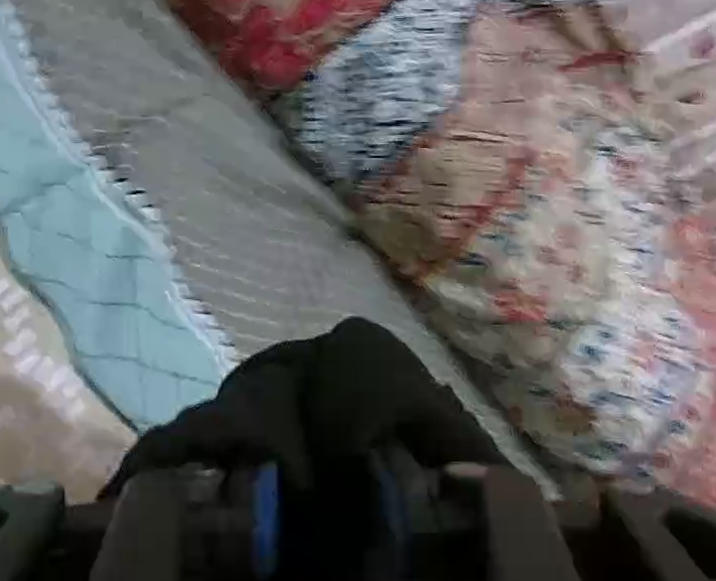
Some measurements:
Tell me if point 587,252 is nearer to the camera than 44 inches.
(A) Yes
(B) No

A

Give me the direct distance from point 161,391 to point 648,5.
(A) 24.7 inches
(B) 15.7 inches
(C) 39.0 inches

C

Give me the range from the camera to point 648,5.
(A) 19.7 inches
(B) 39.5 inches

B

quick check: point 161,391 or point 483,248 closer to cam?
(A) point 161,391
(B) point 483,248

A

Point 512,389 is how far from the camera?
(A) 8.4 inches
(B) 13.4 inches
(C) 21.3 inches
(D) 34.0 inches

C

Compare point 89,455 with point 399,317: which one is closer to the camera?
(A) point 89,455
(B) point 399,317

A

